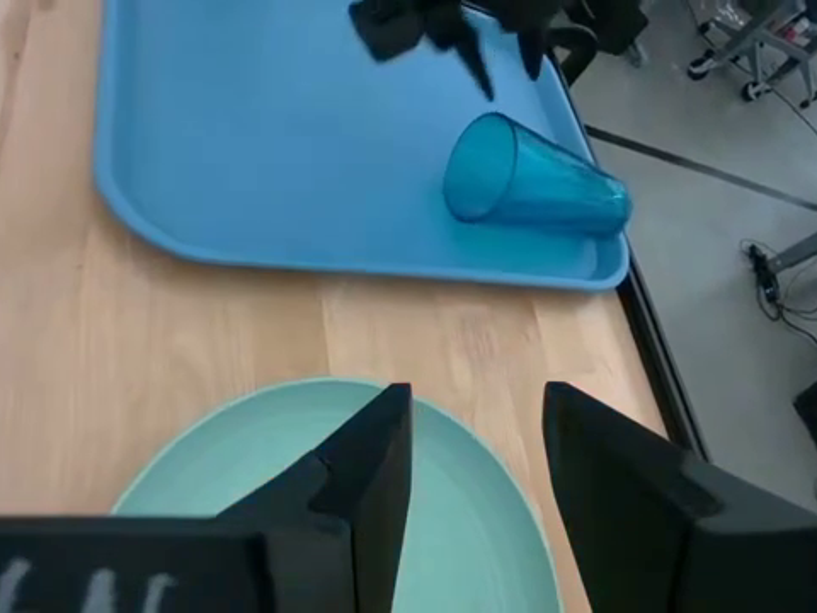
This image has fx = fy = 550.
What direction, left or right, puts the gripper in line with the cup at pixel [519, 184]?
Right.

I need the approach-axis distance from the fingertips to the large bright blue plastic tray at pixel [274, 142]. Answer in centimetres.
32.4 centimetres.

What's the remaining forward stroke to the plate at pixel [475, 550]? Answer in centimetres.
15.4 centimetres.

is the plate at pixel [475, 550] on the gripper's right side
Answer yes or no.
Yes.

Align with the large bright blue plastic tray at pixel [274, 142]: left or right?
Left.

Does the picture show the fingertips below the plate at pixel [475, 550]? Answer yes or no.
No.

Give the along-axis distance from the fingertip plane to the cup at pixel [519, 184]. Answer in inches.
13.4 inches.

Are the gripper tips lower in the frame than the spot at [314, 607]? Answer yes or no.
No.

